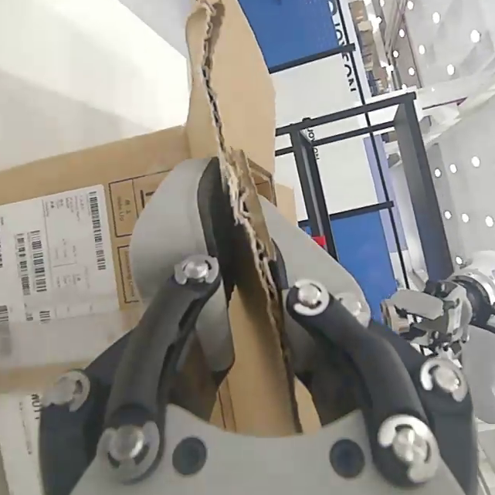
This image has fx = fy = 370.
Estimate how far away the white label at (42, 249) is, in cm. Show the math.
True size ≈ 6.9 cm
Endpoints: (32, 199), (57, 318)
Size in the image = √((57 - 32)² + (318 - 199)²) = 122 px
Depth = focal length × true size / size in the image = 370 × 6.9 / 122 = 20.9 cm
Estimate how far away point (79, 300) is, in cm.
18.9
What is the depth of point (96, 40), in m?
0.436
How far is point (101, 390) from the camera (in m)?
0.076
